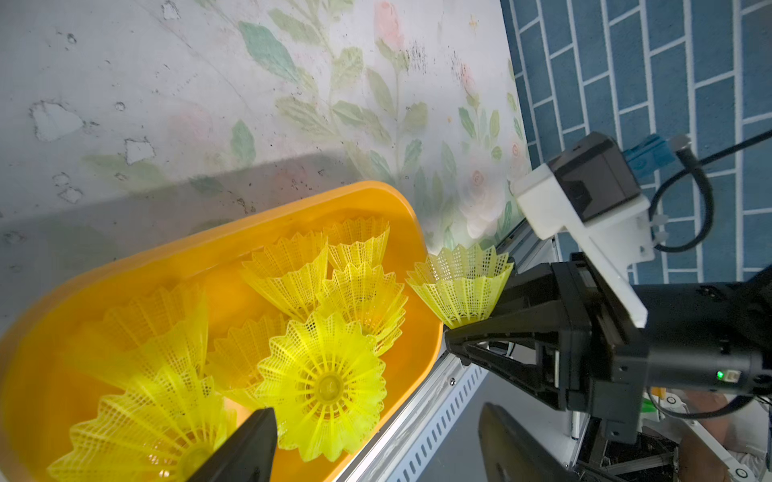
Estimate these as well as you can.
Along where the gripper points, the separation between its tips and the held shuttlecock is four inches.
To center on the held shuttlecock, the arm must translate right.
